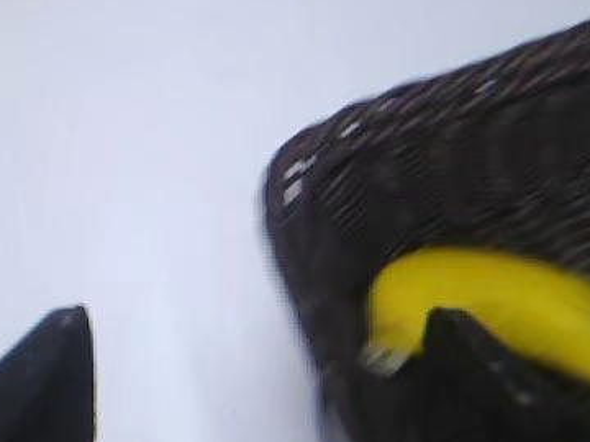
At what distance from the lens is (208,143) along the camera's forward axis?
0.325 metres

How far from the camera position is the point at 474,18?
0.336 m

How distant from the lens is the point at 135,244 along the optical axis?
318 mm

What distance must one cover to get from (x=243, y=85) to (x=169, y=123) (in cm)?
3.4

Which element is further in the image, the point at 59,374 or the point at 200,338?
the point at 200,338

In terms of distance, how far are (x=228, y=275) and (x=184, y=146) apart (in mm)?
55

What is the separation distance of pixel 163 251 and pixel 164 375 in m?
0.047

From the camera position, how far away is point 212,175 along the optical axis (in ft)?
1.058

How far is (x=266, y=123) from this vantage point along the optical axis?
12.85 inches

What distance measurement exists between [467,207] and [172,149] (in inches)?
4.64

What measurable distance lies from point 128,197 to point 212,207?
34mm

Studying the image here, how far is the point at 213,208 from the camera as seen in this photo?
1.052ft

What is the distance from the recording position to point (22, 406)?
9.3cm

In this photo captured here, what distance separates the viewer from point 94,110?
32.6 centimetres

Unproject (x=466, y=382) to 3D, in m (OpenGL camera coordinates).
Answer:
(0.022, -0.020, -0.108)

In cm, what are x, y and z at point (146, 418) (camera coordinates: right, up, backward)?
(-5.6, -7.4, -30.9)

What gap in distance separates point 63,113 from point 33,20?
0.146ft

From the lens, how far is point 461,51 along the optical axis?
13.12 inches

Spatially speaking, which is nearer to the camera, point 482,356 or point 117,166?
point 482,356

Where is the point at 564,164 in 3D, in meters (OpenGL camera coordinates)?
(0.102, 0.022, -0.316)
